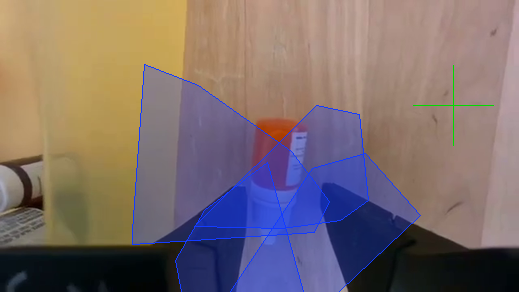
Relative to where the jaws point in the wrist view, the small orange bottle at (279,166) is 2 cm up.
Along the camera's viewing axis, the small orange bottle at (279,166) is 8 cm out.
